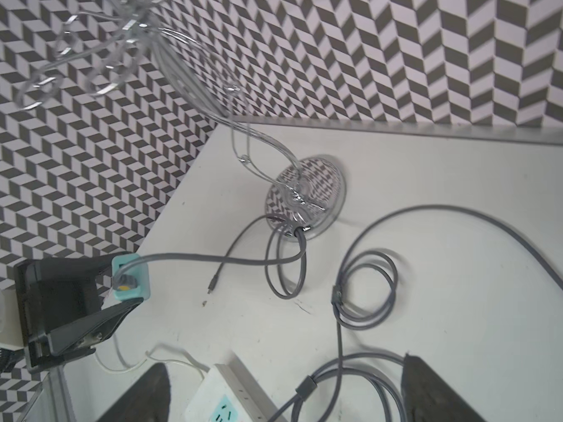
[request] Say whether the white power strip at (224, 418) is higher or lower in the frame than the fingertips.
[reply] Lower
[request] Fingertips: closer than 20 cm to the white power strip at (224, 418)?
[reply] No
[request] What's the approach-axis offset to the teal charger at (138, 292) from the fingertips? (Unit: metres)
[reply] Approximately 0.155 m
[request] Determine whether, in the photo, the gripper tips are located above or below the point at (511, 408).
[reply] Above
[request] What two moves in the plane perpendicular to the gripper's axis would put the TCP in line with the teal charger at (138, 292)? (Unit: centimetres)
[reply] Left by 12.6 cm and down by 10.3 cm
